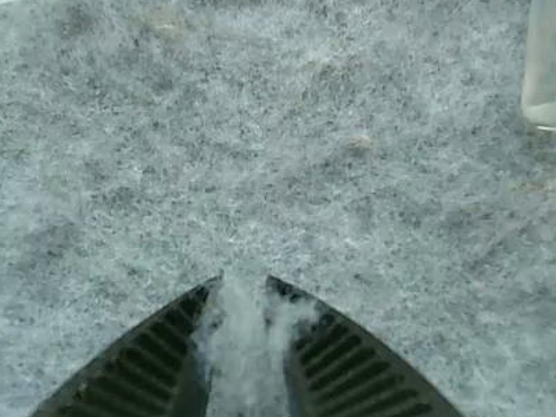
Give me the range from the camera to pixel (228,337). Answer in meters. 0.133 metres from the camera.
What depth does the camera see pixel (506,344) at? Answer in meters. 0.137 metres.
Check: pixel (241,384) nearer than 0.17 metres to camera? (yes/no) yes
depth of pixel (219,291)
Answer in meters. I'd estimate 0.134 metres.
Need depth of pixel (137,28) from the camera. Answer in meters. 0.142 metres.
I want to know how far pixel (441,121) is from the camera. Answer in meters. 0.141 metres from the camera.
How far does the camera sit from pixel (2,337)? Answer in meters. About 0.137 metres from the camera.
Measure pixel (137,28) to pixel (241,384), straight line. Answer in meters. I get 0.083 metres.
